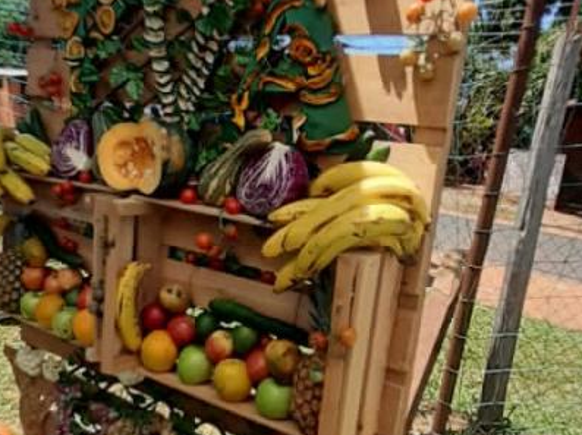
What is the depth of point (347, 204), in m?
1.248
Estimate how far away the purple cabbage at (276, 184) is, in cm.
134.4
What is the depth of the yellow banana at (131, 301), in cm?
155.3
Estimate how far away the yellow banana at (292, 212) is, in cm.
130.6
